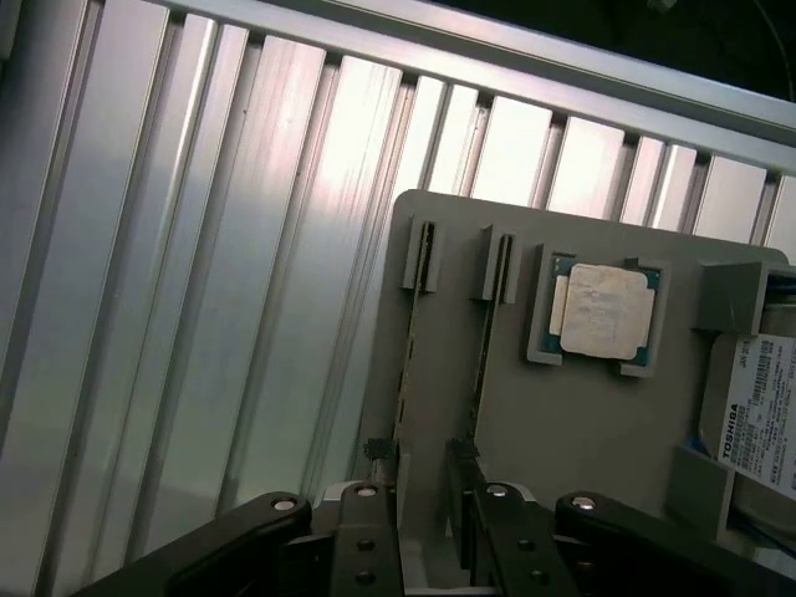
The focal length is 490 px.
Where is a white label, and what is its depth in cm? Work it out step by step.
Position in the image: (759, 432)
Edge pixels: (757, 337), (757, 480)
Size in the image = 480 − 337 = 143 px
Physical size ≈ 6.1 cm
Depth = focal length × physical size ÷ size in the image = 490 × 6.1 ÷ 143 = 20.9 cm
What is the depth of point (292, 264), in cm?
24.9
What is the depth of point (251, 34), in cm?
24.7
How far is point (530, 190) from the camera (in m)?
0.252
